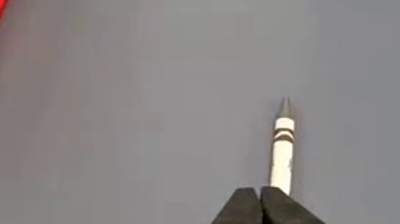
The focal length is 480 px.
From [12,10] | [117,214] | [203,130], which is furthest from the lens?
[12,10]

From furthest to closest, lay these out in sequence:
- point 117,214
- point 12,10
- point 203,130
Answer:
point 12,10, point 203,130, point 117,214

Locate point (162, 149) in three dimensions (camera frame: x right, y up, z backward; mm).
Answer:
(-16, -17, -213)

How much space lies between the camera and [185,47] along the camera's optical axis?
0.240 metres

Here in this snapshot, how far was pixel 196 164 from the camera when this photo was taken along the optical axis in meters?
0.210

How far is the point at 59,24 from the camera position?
0.807 ft

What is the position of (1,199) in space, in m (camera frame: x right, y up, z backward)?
(-0.083, -0.037, -0.200)

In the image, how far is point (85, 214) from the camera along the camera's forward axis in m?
0.198

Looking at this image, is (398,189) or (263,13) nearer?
(398,189)

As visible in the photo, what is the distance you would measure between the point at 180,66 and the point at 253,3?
55 mm

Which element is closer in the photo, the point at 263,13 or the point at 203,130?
the point at 203,130

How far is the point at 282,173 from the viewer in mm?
201

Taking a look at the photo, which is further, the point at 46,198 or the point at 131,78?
the point at 131,78

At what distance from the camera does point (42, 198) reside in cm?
20.1

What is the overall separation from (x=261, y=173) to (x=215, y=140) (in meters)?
0.025

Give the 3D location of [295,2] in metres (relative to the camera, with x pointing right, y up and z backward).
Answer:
(0.051, 0.058, -0.256)

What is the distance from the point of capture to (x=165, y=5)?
0.253 m

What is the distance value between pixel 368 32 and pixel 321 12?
27 mm

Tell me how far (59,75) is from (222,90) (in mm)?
78

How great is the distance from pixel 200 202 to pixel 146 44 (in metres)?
0.086

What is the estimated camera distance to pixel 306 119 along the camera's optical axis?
0.222 metres

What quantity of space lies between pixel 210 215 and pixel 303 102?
71 mm

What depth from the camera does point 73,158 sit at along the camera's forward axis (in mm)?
210
